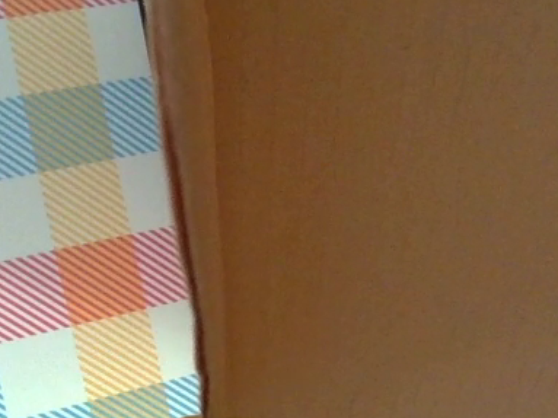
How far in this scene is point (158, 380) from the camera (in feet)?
2.091

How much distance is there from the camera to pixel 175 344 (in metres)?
0.646

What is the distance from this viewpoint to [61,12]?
62.6 centimetres

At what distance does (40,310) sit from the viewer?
59.9 centimetres

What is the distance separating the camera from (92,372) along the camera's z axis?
61.4cm

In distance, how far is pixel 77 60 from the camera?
0.628 meters

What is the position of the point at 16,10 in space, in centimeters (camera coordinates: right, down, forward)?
(-28.9, -22.0, 61.0)

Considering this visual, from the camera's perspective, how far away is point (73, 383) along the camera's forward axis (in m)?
0.606

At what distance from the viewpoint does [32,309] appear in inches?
23.50

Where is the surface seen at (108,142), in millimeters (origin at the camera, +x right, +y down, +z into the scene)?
(-193, -76, 634)

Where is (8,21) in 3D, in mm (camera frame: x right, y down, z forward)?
(-298, -208, 606)

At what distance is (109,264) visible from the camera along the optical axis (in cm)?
62.7
